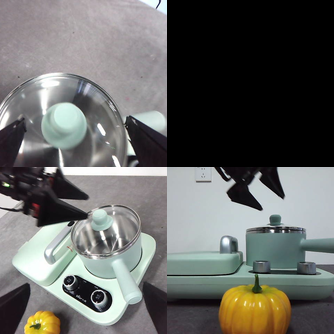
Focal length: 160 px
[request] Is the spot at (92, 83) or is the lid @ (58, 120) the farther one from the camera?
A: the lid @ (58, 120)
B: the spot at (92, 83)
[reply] B
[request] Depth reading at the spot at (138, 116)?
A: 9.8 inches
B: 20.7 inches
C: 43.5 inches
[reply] A
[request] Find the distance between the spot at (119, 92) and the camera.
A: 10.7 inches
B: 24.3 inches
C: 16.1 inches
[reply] C
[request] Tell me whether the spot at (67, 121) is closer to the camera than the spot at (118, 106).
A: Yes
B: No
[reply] A
